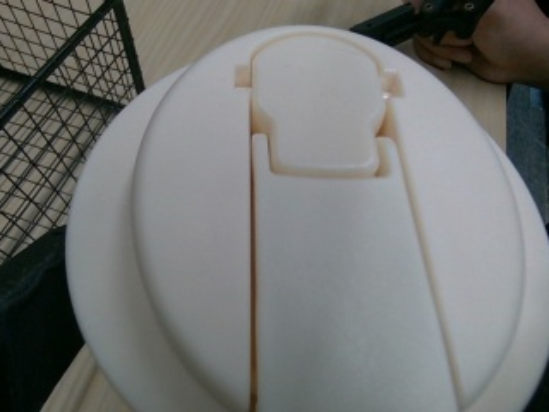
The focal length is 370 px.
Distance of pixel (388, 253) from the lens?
0.056 metres, roughly.
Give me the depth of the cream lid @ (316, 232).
That's 0.056 metres.
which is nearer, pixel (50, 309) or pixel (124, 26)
The nearer one is pixel (50, 309).
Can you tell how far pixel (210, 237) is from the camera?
It's roughly 0.056 metres from the lens.
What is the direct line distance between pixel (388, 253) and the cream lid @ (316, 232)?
It comes to 0.011 metres.
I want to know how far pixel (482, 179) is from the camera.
Roughly 0.065 metres.
